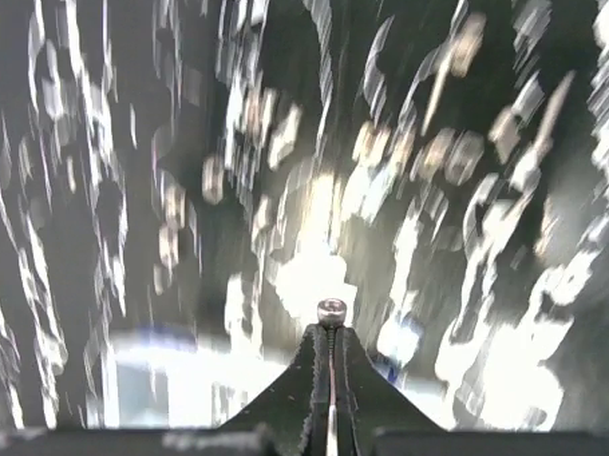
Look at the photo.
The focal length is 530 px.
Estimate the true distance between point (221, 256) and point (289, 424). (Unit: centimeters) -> roughly 24.2 cm
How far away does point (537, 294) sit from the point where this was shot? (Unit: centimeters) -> roughly 25.1 cm
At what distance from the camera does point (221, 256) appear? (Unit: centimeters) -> roughly 31.6 cm
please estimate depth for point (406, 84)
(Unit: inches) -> roughly 10.3 in
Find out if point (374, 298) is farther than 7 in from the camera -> yes
